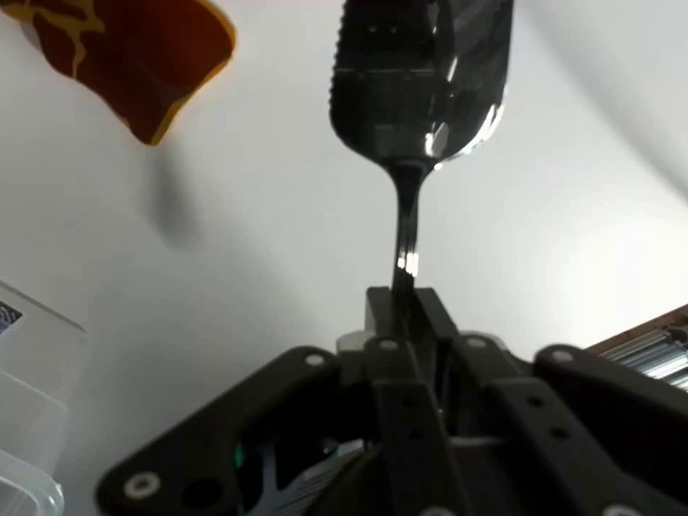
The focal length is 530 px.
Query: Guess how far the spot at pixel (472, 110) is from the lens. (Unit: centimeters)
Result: ~15.1 cm.
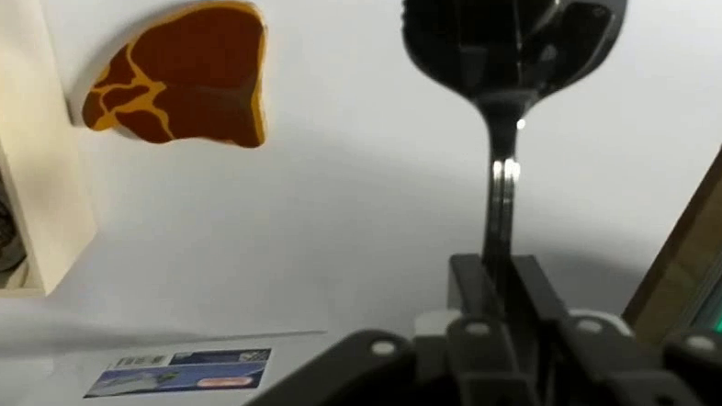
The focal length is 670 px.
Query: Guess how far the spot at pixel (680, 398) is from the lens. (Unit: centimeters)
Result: ~9.7 cm.
